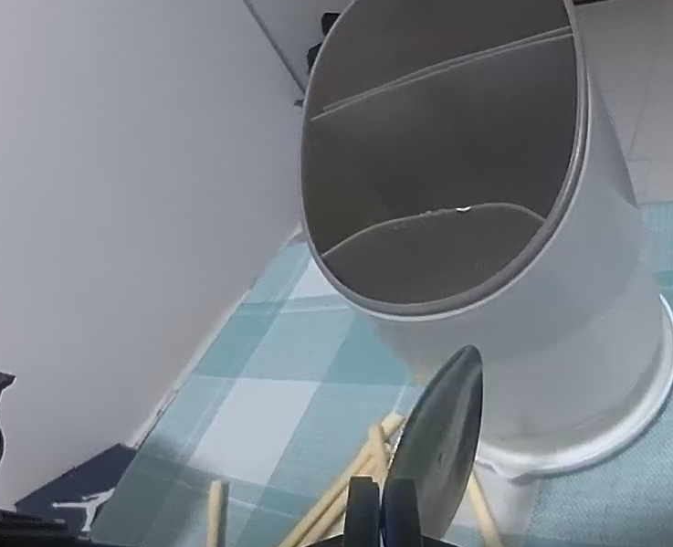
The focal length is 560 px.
estimated depth of pixel <53, 494>: 83.5 cm
Distance (pixel <48, 40>, pixel <517, 534>): 112.6 cm
pixel <517, 534> z distance from camera: 19.1 cm
measured depth of pixel <149, 220>: 109.2 cm
spatial distance pixel <205, 0> to pixel <419, 15>: 119.6 cm
